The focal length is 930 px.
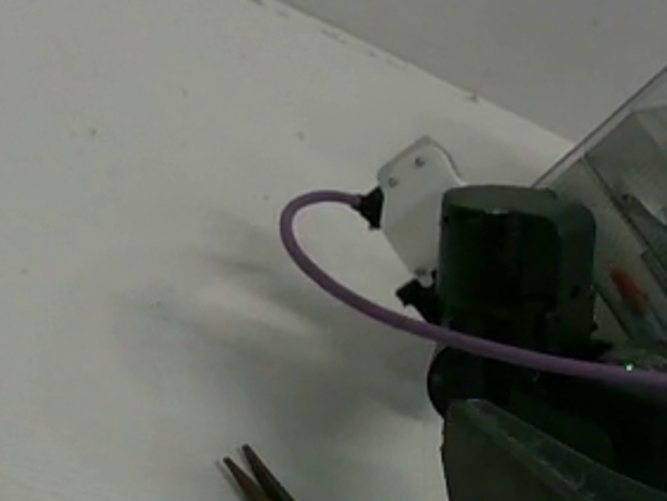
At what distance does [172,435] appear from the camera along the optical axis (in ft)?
1.662

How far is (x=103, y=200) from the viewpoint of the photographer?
22.73 inches

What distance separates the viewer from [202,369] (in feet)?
1.788

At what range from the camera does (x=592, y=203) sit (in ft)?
2.278

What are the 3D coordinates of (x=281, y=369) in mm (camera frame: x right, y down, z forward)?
(-33, 74, 578)

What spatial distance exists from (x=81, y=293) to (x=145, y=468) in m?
0.112

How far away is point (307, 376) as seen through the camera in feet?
1.925

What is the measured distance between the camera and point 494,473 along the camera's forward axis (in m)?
0.129

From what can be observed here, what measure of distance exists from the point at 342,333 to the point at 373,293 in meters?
0.051

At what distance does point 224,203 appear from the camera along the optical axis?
637 millimetres

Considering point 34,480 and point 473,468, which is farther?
point 34,480

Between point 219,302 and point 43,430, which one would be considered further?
point 219,302

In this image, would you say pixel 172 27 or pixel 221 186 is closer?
pixel 221 186

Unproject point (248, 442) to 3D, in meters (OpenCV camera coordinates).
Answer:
(-0.050, 0.111, 0.532)

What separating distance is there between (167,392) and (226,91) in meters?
0.275

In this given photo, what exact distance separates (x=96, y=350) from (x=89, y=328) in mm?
14

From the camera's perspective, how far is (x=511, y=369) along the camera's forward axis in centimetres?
44.5

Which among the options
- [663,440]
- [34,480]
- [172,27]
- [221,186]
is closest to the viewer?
[663,440]

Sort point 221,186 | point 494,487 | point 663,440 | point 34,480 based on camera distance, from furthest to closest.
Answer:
point 221,186 → point 34,480 → point 663,440 → point 494,487

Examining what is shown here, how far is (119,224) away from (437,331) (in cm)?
22.2

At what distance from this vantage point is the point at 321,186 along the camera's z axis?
0.704 meters

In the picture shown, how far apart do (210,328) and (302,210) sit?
5.70 inches

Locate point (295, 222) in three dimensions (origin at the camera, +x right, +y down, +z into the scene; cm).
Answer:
(-2.8, -2.0, 66.6)
